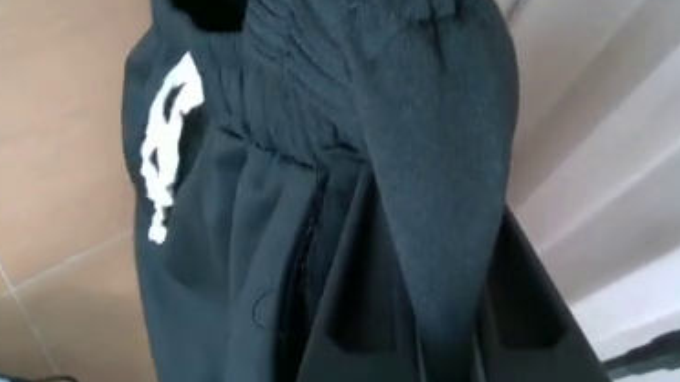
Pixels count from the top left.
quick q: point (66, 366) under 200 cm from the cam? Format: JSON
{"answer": true}
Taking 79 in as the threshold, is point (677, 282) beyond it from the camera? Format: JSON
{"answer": false}
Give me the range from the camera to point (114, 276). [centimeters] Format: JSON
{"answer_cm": 125.9}
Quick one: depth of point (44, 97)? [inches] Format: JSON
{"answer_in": 55.1}
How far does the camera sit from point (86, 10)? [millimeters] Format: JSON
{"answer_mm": 1544}
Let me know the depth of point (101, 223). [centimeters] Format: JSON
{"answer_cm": 130.2}
